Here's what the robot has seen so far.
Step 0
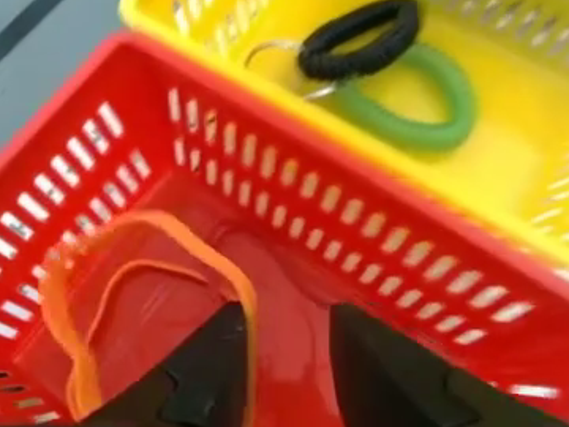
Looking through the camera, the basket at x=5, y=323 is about 15.5 cm away.
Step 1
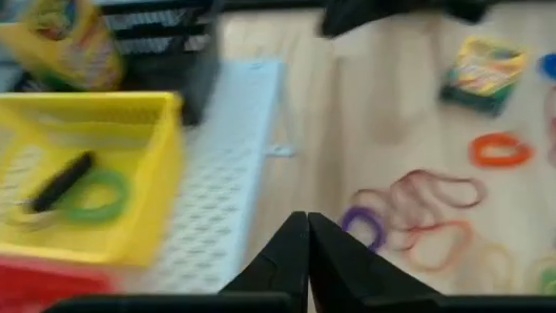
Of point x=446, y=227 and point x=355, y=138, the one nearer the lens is point x=446, y=227.
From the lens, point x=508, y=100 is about 41.3 cm away.
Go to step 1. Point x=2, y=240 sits 23.4 cm from the camera.
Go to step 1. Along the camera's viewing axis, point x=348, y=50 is 50.5 cm out.
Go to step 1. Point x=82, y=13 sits 27.6 cm from the camera.
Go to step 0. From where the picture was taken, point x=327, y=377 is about 16.8 cm away.
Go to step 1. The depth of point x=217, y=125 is 27.7 cm.
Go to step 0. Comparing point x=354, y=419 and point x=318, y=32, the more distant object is point x=318, y=32.
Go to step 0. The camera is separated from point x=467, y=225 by 12.7 cm.
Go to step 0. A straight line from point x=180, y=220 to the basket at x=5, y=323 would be 6.7 cm long.
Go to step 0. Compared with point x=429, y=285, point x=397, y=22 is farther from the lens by 4.8 cm.
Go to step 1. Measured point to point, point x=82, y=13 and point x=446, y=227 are 38.1 cm apart.
